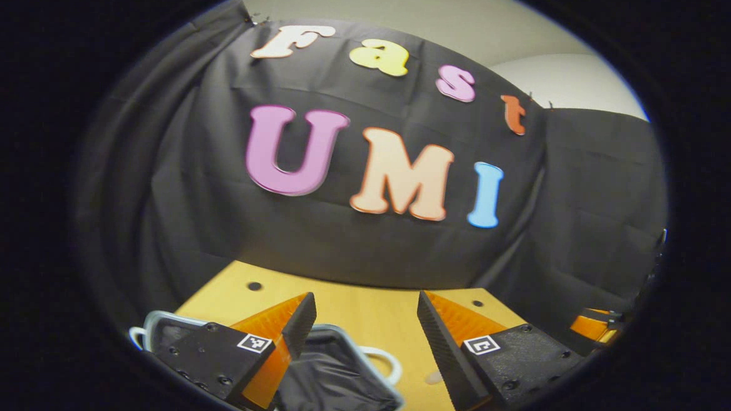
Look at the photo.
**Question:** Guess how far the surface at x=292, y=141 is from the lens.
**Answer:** ~21.5 inches

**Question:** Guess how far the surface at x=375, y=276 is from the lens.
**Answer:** ~25.3 inches

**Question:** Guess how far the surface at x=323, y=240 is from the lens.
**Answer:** ~23.9 inches

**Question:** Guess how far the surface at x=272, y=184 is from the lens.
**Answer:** ~21.8 inches

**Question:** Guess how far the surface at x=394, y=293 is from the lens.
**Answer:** ~25.0 inches

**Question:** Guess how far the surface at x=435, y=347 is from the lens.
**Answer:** ~3.0 inches

